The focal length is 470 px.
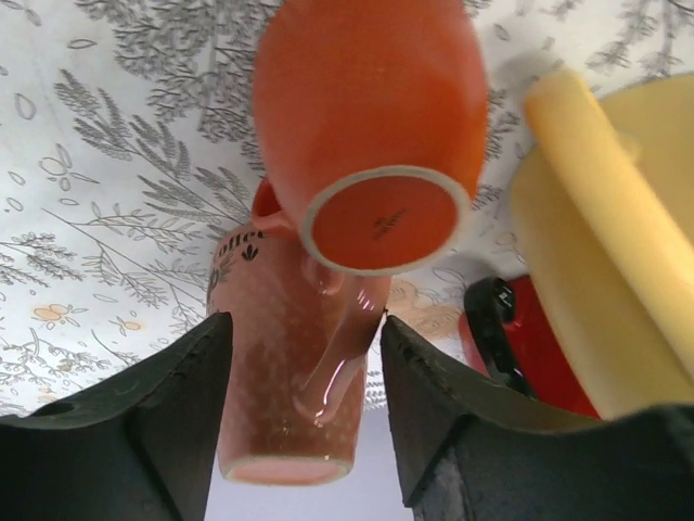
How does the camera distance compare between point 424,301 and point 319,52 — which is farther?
point 424,301

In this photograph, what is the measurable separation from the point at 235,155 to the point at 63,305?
0.459 ft

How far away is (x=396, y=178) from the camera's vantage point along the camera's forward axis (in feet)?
0.33

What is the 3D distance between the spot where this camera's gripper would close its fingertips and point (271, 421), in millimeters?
31

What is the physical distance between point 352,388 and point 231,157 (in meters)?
0.09

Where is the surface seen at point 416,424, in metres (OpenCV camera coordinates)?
(0.014, 0.033, 0.095)

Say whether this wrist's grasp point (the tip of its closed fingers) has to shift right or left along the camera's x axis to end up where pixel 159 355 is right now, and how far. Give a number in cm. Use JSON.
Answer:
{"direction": "left", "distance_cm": 2.9}

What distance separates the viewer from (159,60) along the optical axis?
0.13 metres

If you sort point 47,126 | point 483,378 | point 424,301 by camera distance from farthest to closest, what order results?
1. point 424,301
2. point 47,126
3. point 483,378

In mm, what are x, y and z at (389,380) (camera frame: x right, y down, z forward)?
(11, 32, 127)

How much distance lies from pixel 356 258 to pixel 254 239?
6.1 cm

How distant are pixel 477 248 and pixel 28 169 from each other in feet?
0.58

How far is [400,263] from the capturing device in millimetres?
120

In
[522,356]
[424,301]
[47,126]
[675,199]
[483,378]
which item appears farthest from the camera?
[424,301]

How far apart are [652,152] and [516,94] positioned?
4.0cm

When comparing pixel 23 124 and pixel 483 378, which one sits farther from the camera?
pixel 23 124

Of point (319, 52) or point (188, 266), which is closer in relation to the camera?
point (319, 52)

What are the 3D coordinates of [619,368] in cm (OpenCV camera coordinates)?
(7.3, 2.9, 12.9)

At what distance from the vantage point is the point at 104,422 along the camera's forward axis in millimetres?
60

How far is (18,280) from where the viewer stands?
20.6cm

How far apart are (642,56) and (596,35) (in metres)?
0.02

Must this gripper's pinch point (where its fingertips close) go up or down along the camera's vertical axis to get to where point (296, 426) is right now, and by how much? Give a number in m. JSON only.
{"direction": "down", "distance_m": 0.028}

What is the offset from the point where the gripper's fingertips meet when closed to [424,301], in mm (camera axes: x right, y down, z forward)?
(53, 1, 94)

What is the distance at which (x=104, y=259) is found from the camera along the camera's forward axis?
0.646 feet

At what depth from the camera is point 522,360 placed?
0.651 ft

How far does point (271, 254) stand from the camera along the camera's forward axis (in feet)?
0.52

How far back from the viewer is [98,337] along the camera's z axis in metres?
0.26
